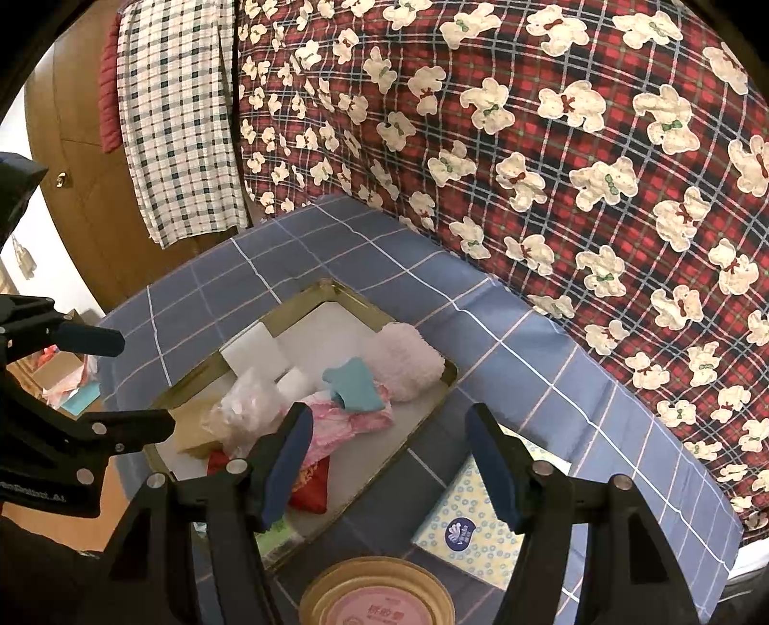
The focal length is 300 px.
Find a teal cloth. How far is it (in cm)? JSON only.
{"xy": [356, 385], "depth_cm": 23.7}
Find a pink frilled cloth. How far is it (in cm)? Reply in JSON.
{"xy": [337, 428], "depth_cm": 22.1}
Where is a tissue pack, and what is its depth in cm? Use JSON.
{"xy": [474, 524], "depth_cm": 18.5}
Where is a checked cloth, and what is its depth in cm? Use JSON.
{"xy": [178, 120], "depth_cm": 55.2}
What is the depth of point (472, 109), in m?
0.273
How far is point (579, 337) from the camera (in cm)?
37.7
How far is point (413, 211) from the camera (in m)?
0.488
